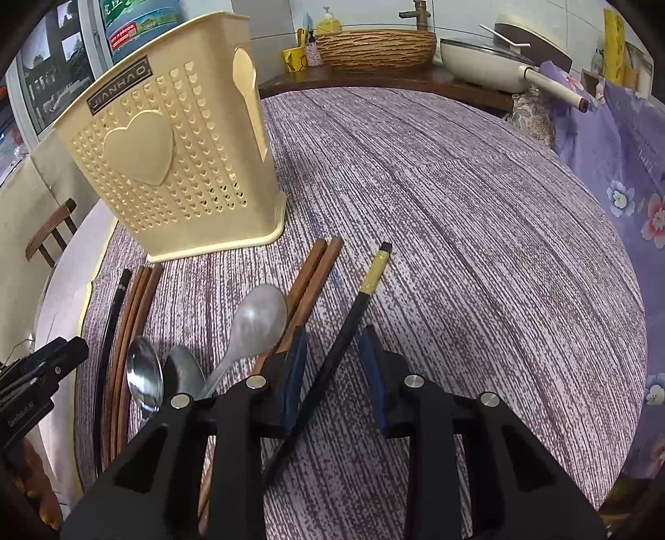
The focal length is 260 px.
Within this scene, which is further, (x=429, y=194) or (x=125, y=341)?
(x=429, y=194)

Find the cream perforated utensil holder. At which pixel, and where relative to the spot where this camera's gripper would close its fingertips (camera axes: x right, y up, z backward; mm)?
(175, 166), offset (-95, 97, 7)

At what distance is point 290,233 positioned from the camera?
18.4 cm

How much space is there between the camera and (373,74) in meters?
0.548

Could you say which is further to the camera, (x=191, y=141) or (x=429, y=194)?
(x=429, y=194)

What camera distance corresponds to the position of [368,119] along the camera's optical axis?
12.30 inches

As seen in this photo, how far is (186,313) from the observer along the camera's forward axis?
15.1 cm

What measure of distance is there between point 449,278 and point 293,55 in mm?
1031

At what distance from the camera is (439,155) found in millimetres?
234

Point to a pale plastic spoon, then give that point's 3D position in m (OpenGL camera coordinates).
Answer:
[260, 320], at (-0.036, -0.026, -0.121)

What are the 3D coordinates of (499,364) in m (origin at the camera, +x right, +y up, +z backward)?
(0.089, -0.051, -0.108)

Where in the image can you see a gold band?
(375, 272)

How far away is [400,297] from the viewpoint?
0.142 m

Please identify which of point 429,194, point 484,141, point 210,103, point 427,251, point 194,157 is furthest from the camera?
point 484,141

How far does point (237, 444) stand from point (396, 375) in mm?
54

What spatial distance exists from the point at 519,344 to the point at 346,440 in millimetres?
107

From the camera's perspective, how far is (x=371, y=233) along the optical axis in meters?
0.175

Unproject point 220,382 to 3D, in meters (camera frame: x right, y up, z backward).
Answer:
(-0.062, -0.063, -0.120)

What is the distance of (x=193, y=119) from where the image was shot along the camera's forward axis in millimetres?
101

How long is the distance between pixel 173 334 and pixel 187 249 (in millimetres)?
72
